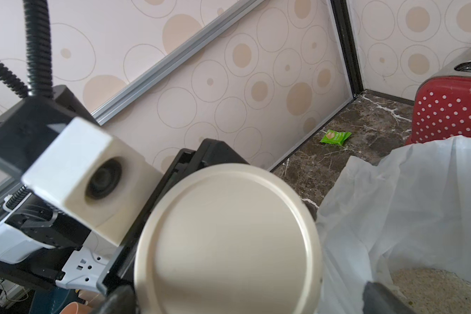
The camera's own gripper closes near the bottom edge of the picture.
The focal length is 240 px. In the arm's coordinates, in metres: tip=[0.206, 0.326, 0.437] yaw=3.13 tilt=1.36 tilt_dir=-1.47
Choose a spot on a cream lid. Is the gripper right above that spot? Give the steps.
Cream lid: pixel (226, 263)
Spot straight below the gripper: (251, 297)
Gap right in the image ≈ -0.006 m
Gap up in the image ≈ 0.010 m
Image right, in the arm's axes = (cos(yaw), sin(yaw)) = (cos(3.13), sin(3.13)) = (-1.000, 0.012)
Image up, in the arm's axes = (-sin(yaw), cos(yaw)) = (-0.012, -1.000)
Move = gap right × image right + gap up × image up = -0.006 × (-1.000, 0.012) + 0.010 × (-0.012, -1.000) = (0.006, -0.010) m
Target = tip + move = (0.206, 0.326) + (0.006, -0.010) = (0.212, 0.316) m
Length of the move = √(0.006² + (-0.010)²) = 0.012 m
Lined up (within 0.02 m)? 0.012 < 0.02, so yes
